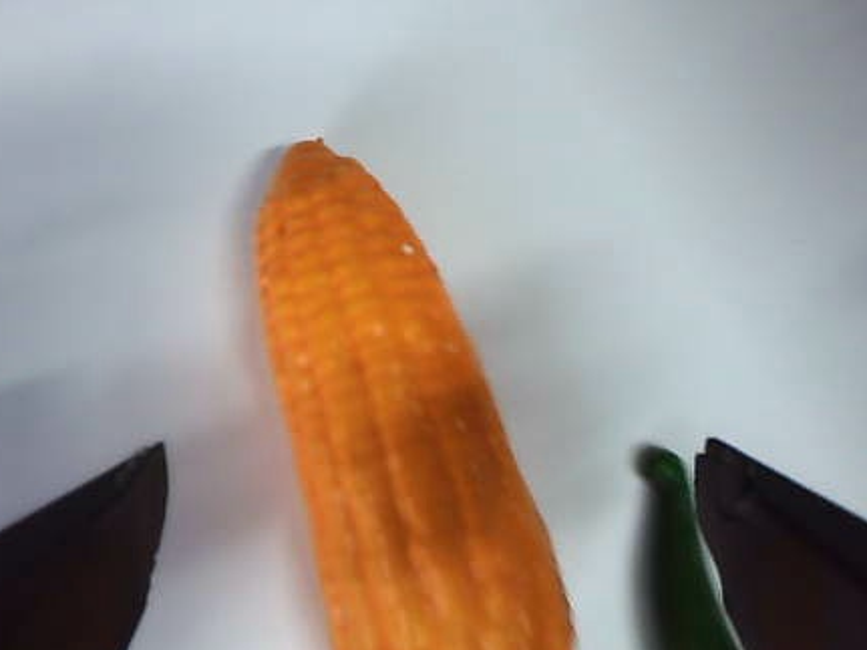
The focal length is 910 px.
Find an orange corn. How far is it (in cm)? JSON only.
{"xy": [445, 598], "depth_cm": 17.3}
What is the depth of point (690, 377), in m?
0.249
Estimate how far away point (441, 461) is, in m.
0.180
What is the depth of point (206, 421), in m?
0.217
